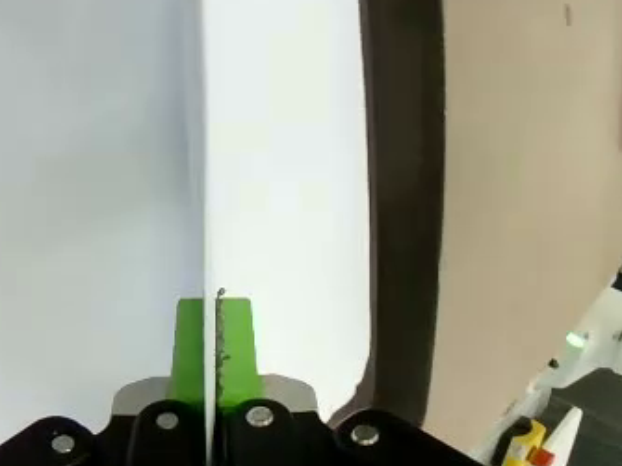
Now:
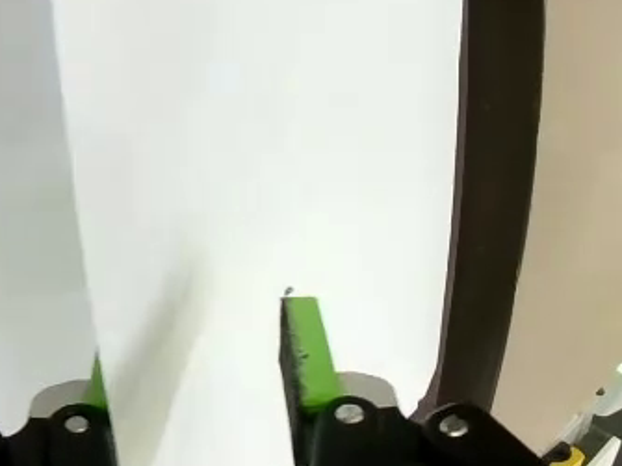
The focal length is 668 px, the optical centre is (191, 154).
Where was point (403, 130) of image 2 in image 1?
[310, 127]
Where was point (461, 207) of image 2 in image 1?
[377, 195]
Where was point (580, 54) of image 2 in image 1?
[491, 40]
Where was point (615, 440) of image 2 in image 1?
[575, 411]
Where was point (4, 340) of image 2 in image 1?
out of view
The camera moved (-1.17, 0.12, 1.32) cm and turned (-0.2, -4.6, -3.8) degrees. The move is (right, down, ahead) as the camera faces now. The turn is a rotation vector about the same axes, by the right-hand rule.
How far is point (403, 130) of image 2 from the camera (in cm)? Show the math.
Same point in image 1: (310, 127)
Lens distortion: too large to triangulate
Depth by eye ≈ 24.4 cm
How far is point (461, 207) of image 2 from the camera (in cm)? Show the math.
Same point in image 1: (377, 195)
Lens distortion: too large to triangulate
Depth by eye ≈ 28.5 cm
